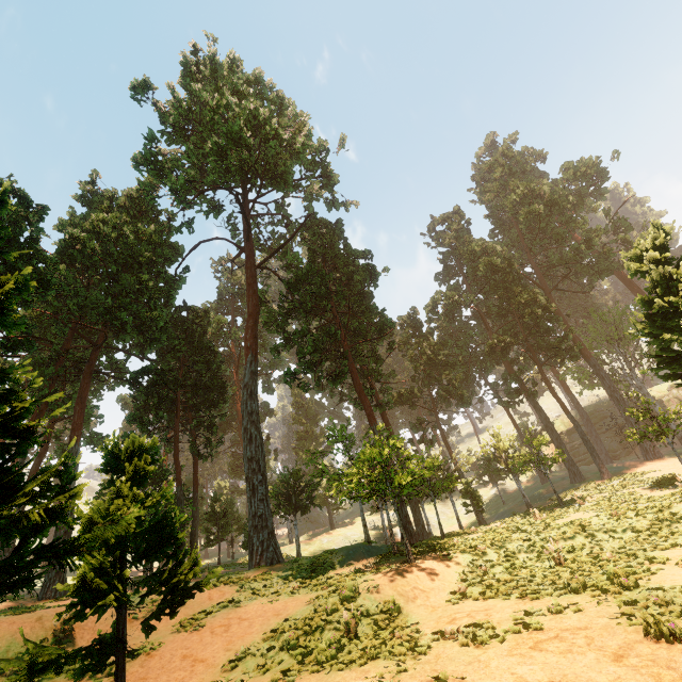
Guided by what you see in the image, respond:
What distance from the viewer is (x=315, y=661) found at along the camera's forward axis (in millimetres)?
9031

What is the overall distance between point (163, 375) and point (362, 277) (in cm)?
1867

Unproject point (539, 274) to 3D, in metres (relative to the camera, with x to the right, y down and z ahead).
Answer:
(24.79, -8.31, 42.53)

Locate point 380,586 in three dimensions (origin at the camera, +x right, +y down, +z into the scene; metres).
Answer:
(1.43, 8.78, 12.20)

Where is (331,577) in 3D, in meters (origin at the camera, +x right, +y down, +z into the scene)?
(-0.39, 10.23, 14.77)

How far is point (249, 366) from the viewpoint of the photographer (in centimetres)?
2558

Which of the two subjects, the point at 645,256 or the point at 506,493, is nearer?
the point at 645,256

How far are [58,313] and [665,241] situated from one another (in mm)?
41510

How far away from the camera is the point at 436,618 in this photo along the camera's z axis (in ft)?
33.0

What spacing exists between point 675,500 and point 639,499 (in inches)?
136

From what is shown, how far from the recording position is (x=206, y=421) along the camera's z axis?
32281 millimetres

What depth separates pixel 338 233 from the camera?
33406 mm

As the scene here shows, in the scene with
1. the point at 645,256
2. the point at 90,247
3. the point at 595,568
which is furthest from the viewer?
the point at 90,247

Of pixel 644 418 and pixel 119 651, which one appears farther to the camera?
pixel 644 418

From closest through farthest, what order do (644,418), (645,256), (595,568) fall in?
1. (595,568)
2. (645,256)
3. (644,418)

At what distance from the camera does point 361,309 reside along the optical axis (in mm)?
30281

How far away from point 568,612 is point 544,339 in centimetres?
3376

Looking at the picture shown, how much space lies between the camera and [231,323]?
49.6m

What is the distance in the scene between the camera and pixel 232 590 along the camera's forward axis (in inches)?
598

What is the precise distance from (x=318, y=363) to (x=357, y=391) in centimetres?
350

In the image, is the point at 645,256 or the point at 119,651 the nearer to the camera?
the point at 119,651

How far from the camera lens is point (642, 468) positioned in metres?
29.4

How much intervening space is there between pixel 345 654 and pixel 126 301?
28172 mm
